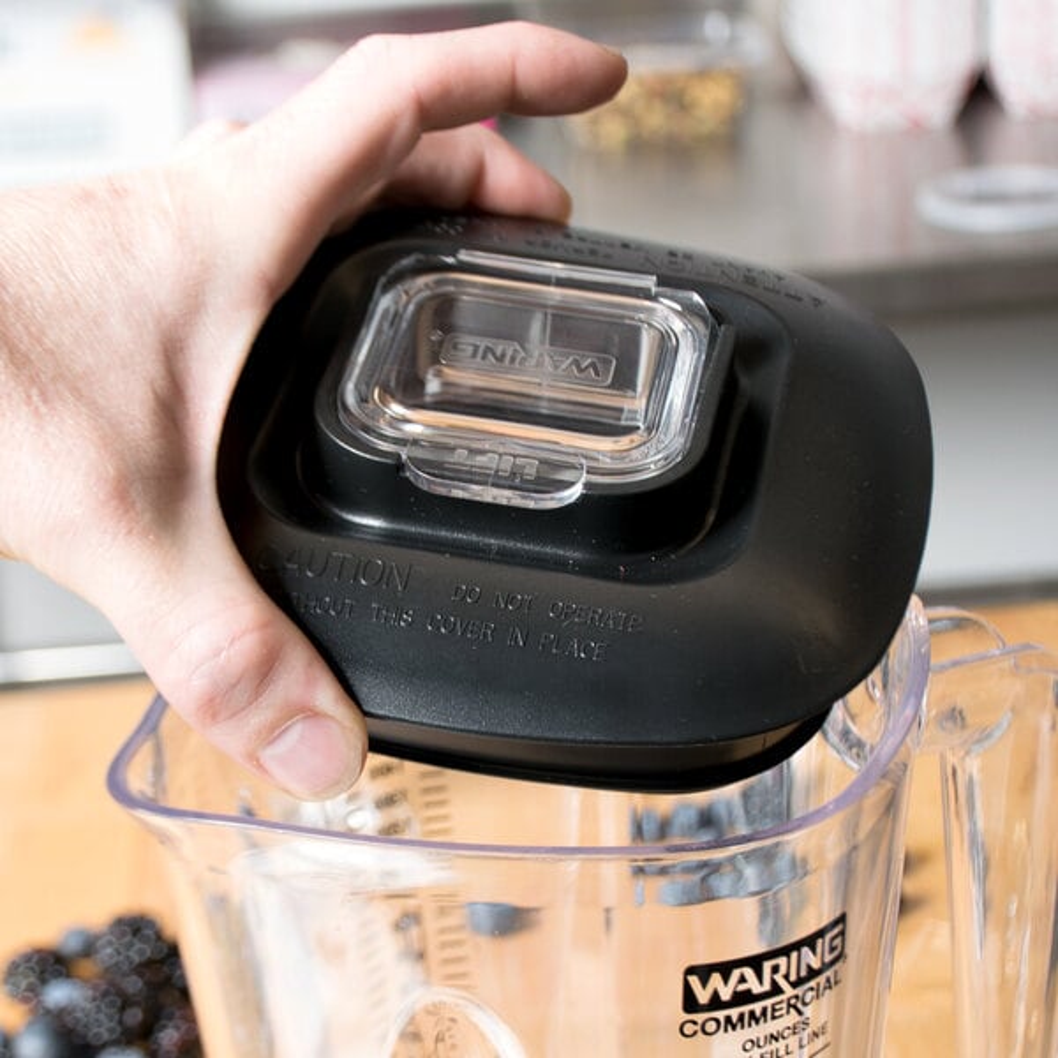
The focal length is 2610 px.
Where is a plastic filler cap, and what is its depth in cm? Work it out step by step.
Location: (526, 379)
Edge pixels: (342, 379), (699, 379)
Span in the image = 699 − 342 = 357 px
Real span ≈ 7.5 cm
Depth = focal length × real span ÷ span in the image = 2610 × 7.5 ÷ 357 = 54.8 cm
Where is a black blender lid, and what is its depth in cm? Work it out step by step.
Location: (579, 494)
Edge pixels: (230, 420), (917, 568)
Span in the image = √((917 − 230)² + (568 − 420)²) = 703 px
Real span ≈ 14.2 cm
Depth = focal length × real span ÷ span in the image = 2610 × 14.2 ÷ 703 = 52.7 cm
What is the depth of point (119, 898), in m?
0.771
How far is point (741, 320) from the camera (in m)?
0.564
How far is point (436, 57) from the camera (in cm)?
56.9
